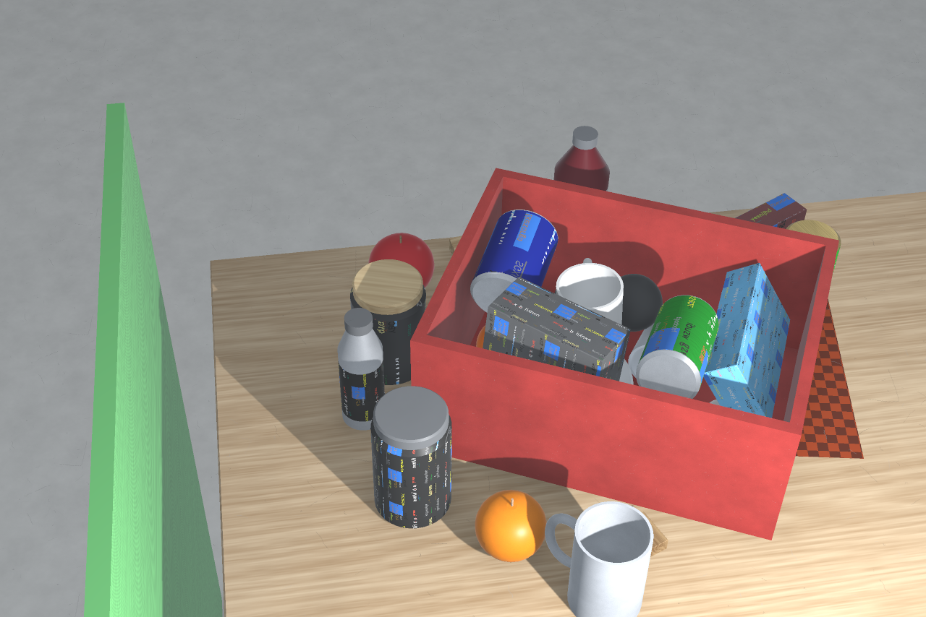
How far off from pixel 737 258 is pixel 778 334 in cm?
9.9

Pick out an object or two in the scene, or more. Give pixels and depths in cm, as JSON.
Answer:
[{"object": "jar", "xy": [411, 456], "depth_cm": 135.6}, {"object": "bottle", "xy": [359, 369], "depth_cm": 147.2}]

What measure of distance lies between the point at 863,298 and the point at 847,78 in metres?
1.810

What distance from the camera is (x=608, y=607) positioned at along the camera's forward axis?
1.332m

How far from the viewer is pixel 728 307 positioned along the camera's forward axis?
1.513m

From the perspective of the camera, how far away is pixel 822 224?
1.618 m

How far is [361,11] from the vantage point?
3558 millimetres

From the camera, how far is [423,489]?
1395 millimetres

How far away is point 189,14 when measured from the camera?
11.619 feet

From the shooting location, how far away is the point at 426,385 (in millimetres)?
1445

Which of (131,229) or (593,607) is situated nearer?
(593,607)

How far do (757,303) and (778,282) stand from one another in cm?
7.5

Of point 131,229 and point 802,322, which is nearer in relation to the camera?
point 131,229

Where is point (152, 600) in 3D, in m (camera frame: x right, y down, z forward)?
(-0.308, 0.290, 1.358)

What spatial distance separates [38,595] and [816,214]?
1.394 meters

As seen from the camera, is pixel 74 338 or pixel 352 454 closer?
pixel 352 454

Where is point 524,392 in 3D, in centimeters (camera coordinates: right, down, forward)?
(6.3, 8.6, 140.5)

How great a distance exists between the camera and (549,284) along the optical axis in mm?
1692
